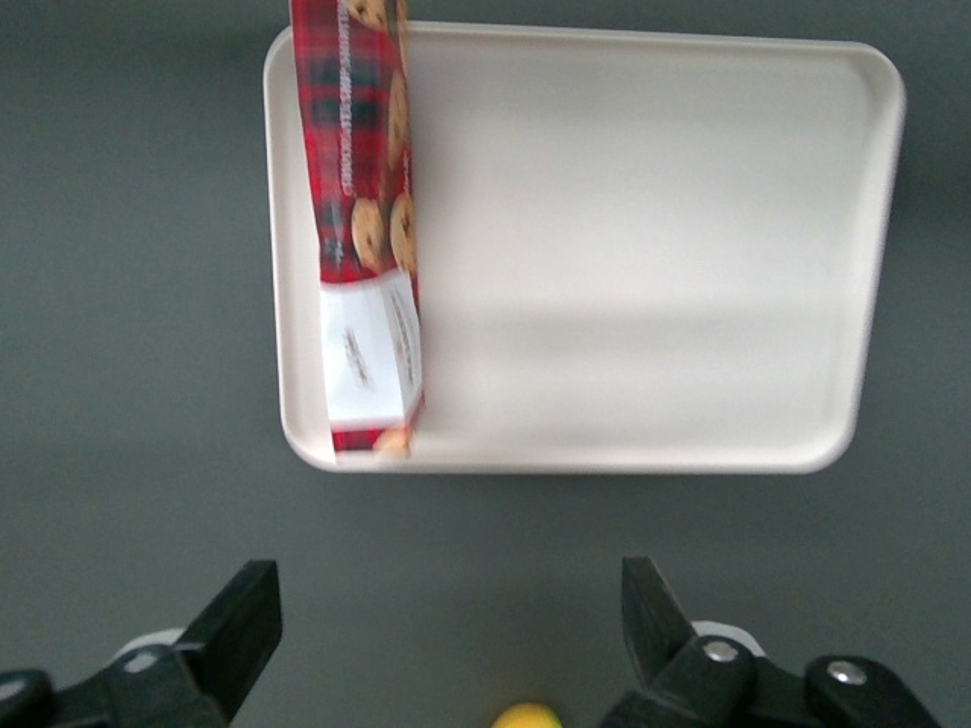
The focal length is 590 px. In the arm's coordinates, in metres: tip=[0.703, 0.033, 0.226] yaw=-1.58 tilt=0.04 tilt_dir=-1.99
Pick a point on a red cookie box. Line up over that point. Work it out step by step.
Red cookie box: pixel (364, 229)
Spot straight below the gripper: (455, 392)
Gap right in the image: about -0.043 m
Gap up in the image: about 0.099 m
Image right, in the arm's axes = (cos(yaw), sin(yaw)) = (cos(-1.58), sin(-1.58)) = (-0.009, -1.000)
Image up, in the arm's axes = (-sin(yaw), cos(yaw)) = (1.000, -0.009)
Move = gap right * image right + gap up * image up = -0.043 * (-0.009, -1.000) + 0.099 * (1.000, -0.009) = (0.099, 0.042) m
Target = tip + move = (0.703, 0.033) + (0.099, 0.042) = (0.802, 0.075) m
Distance to move = sqrt(0.099^2 + 0.042^2) = 0.108 m
Lined up before moving (within 0.02 m)? 0.108 >= 0.02, so no
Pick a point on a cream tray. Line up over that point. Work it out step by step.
Cream tray: pixel (654, 258)
Spot straight below the gripper: (455, 392)
Gap right in the image: about 0.125 m
Gap up in the image: about 0.082 m
Image right, in the arm's axes = (cos(yaw), sin(yaw)) = (cos(-1.58), sin(-1.58)) = (-0.009, -1.000)
Image up, in the arm's axes = (-sin(yaw), cos(yaw)) = (1.000, -0.009)
Move = gap right * image right + gap up * image up = 0.125 * (-0.009, -1.000) + 0.082 * (1.000, -0.009) = (0.081, -0.126) m
Target = tip + move = (0.703, 0.033) + (0.081, -0.126) = (0.784, -0.093) m
Distance to move = sqrt(0.081^2 + (-0.126)^2) = 0.150 m
Lined up before moving (within 0.02 m)? 0.150 >= 0.02, so no
